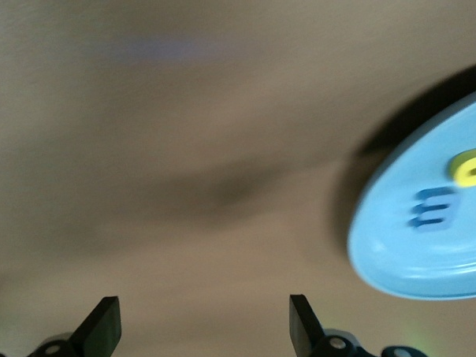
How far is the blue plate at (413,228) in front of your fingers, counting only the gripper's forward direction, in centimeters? 6 cm
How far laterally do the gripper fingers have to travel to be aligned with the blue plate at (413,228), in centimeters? right 15 cm
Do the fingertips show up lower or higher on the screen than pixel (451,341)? higher
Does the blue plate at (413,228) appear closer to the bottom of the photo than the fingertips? no
